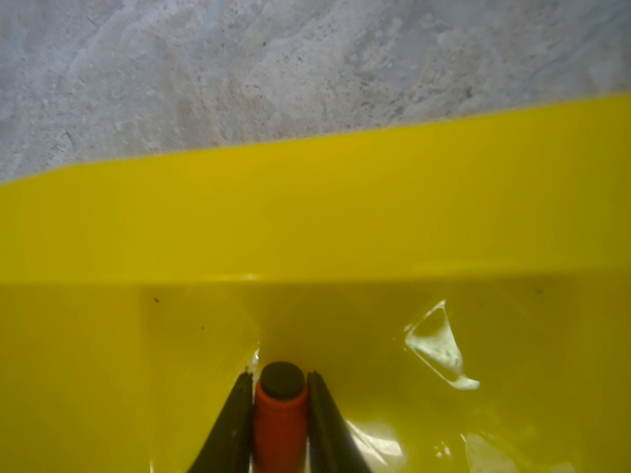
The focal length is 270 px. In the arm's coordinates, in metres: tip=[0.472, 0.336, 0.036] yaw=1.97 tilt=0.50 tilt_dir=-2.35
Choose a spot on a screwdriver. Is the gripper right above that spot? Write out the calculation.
Screwdriver: at (280, 413)
Where the gripper would land: (278, 386)
Offset right in the picture ≈ 0.005 m
Offset up in the picture ≈ 0.004 m
Picture right, in the arm's axes = (cos(yaw), sin(yaw)) = (cos(1.97), sin(1.97)) = (-0.389, 0.921)
Picture up, in the arm's axes = (-sin(yaw), cos(yaw)) = (-0.921, -0.389)
Move = offset right × picture right + offset up × picture up = 0.005 × (-0.389, 0.921) + 0.004 × (-0.921, -0.389) = (-0.006, 0.003) m
Goal = tip + move = (0.472, 0.336) + (-0.006, 0.003) = (0.466, 0.339) m
Length of the move = √((-0.006)² + 0.003²) = 0.007 m
Lined up (within 0.02 m)? 0.007 < 0.02, so yes
